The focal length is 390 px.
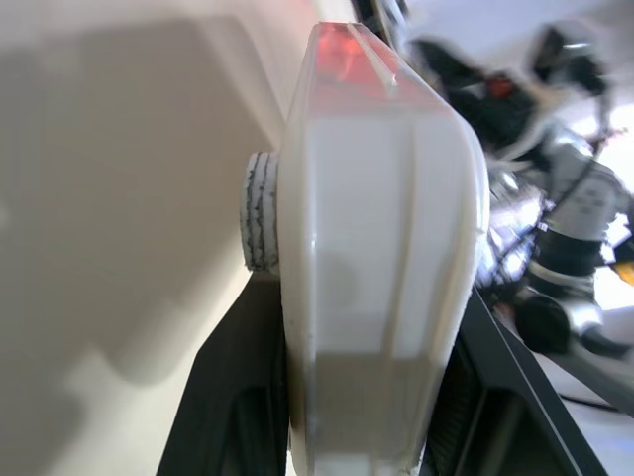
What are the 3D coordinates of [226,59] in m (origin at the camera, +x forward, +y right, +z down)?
(0.152, -0.035, -0.071)

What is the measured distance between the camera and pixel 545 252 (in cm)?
38.4

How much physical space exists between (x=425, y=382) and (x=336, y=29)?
127 mm

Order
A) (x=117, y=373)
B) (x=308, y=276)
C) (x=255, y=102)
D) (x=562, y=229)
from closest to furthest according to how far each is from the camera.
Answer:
1. (x=308, y=276)
2. (x=117, y=373)
3. (x=255, y=102)
4. (x=562, y=229)

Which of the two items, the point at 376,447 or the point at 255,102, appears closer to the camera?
the point at 376,447

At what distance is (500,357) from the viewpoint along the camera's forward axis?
61mm

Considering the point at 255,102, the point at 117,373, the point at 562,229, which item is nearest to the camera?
the point at 117,373

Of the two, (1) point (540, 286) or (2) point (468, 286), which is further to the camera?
(1) point (540, 286)

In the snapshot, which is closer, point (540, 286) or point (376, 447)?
point (376, 447)

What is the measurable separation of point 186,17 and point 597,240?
38.1 cm

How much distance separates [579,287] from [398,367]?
1.318 feet

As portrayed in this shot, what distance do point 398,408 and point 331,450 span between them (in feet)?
0.052

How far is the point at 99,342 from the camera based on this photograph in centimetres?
8.2

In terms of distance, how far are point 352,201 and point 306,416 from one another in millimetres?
37

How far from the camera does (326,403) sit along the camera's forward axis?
6.3cm

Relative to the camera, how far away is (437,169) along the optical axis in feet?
0.184

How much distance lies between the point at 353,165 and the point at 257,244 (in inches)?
0.81

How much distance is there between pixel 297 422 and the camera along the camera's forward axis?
6.9 centimetres

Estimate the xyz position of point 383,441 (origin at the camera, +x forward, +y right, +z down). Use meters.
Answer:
(0.069, 0.012, 0.036)

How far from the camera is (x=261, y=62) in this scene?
177 mm

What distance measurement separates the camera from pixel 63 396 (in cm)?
7.6

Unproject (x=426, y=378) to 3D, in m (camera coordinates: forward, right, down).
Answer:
(0.061, 0.017, 0.022)

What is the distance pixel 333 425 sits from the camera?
0.216 ft
